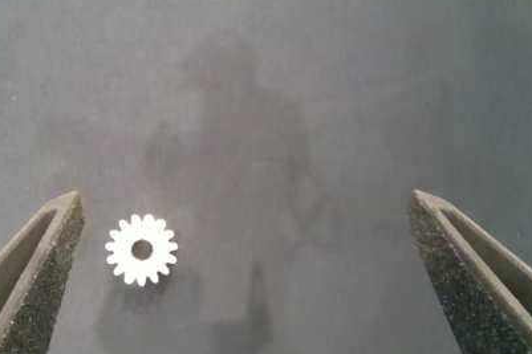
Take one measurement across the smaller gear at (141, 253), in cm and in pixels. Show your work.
True size ≈ 4.7 cm
Edge pixels: (141, 219), (141, 285)
Size in the image = 285 - 219 = 66 px
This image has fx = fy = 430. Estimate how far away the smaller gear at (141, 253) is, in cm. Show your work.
Distance from the camera = focal length · true size / size in the image = 430 · 4.7 / 66 = 30.6 cm
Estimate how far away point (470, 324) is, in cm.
9.5
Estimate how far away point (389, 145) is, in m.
0.37
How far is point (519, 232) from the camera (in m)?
0.37
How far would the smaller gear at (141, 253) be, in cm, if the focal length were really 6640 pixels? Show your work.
Distance from the camera = focal length · true size / size in the image = 6640 · 4.7 / 66 = 472.8 cm
